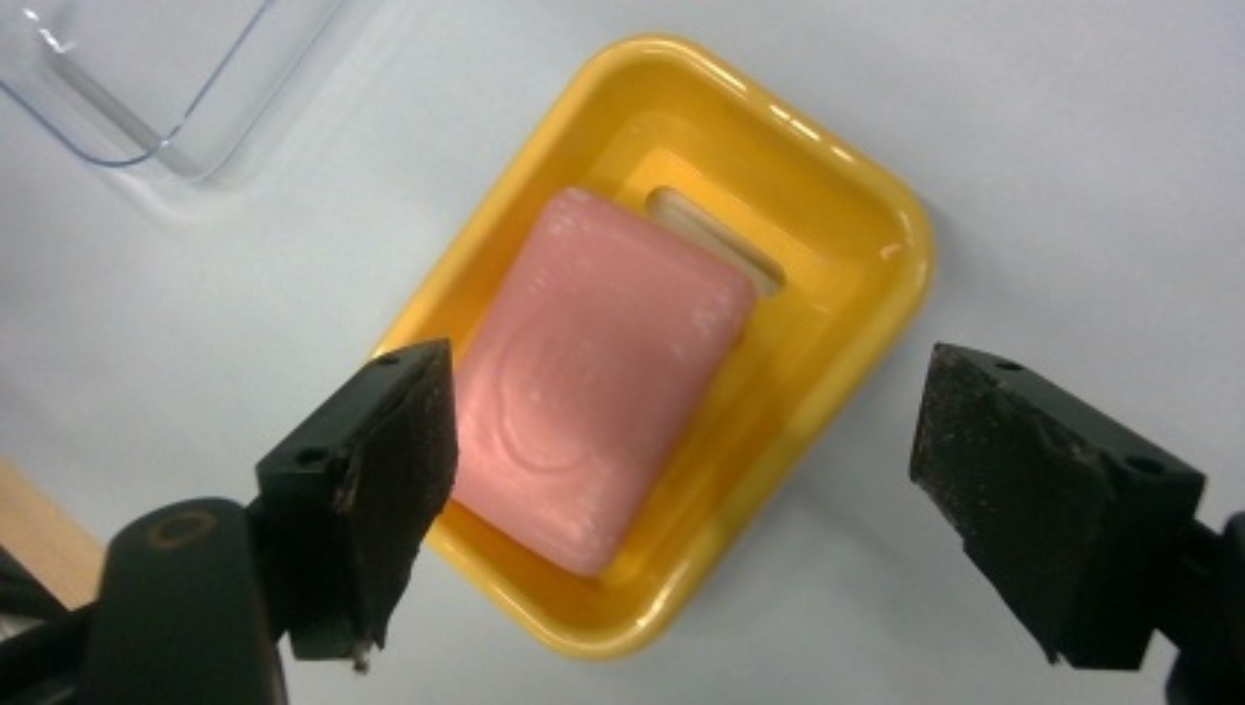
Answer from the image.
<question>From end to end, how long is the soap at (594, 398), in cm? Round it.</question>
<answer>I'd guess 9 cm.</answer>
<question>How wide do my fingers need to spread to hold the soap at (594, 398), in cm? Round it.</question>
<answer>I'd put it at 5 cm.</answer>
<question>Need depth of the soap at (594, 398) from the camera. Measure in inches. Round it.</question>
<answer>It's roughly 5 in from the lens.</answer>
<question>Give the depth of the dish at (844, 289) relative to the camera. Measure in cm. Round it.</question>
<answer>16 cm from the camera.</answer>
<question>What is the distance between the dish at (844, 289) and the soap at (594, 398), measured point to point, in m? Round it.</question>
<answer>roughly 0.07 m</answer>
